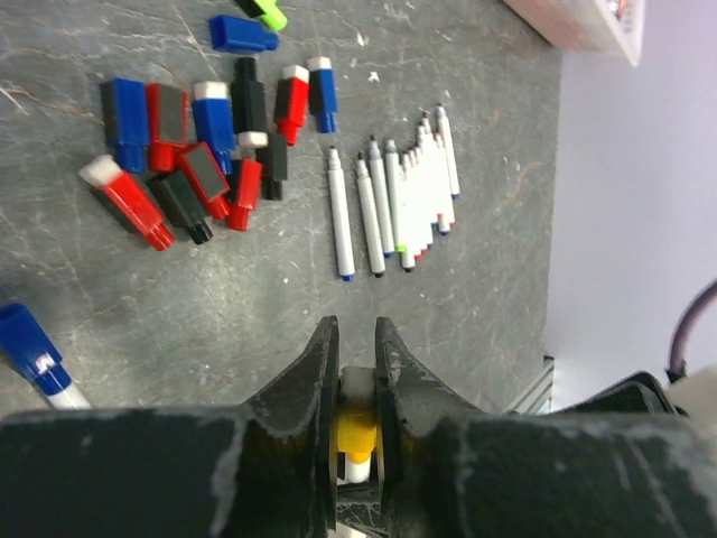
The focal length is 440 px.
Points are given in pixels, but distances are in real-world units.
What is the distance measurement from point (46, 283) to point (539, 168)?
619 millimetres

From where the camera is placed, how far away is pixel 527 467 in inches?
1.24

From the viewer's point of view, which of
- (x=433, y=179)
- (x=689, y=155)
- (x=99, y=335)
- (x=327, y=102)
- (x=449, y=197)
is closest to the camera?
(x=99, y=335)

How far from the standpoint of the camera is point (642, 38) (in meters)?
0.642

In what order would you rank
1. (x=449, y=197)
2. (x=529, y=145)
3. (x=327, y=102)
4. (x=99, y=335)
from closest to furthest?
(x=99, y=335) → (x=327, y=102) → (x=449, y=197) → (x=529, y=145)

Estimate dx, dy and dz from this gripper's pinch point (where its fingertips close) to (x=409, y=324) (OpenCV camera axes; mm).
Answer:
(39, 28, 218)

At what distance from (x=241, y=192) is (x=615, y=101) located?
2.243 ft

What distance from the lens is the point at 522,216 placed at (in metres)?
0.586

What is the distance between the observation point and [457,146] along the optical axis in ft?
1.344

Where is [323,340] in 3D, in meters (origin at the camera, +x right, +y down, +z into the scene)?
(-0.011, 0.019, 0.116)

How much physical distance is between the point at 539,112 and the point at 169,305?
1.896 ft

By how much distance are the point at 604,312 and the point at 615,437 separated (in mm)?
787

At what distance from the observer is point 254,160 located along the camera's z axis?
22.4 cm

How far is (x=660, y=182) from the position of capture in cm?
65.0

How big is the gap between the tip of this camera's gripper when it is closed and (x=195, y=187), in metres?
0.097

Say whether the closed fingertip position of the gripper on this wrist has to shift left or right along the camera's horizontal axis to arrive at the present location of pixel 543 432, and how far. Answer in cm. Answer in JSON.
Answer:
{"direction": "right", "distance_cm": 1.6}

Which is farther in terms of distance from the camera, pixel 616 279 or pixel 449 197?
pixel 616 279

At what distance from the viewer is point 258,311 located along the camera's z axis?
235 millimetres

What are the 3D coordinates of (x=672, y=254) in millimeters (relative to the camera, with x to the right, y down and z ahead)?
(463, -20, 653)

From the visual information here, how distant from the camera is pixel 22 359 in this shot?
142 millimetres

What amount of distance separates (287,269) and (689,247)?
2.144 feet

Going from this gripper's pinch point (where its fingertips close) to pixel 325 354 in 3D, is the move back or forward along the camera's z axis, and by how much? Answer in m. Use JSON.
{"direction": "back", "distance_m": 0.044}

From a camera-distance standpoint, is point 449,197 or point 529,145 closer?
point 449,197

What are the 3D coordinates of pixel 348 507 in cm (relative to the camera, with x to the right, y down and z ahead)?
(-0.6, 8.9, 16.1)

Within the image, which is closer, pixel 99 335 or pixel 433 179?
pixel 99 335

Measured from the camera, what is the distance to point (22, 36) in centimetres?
14.5

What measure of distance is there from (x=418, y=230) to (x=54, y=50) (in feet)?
0.822
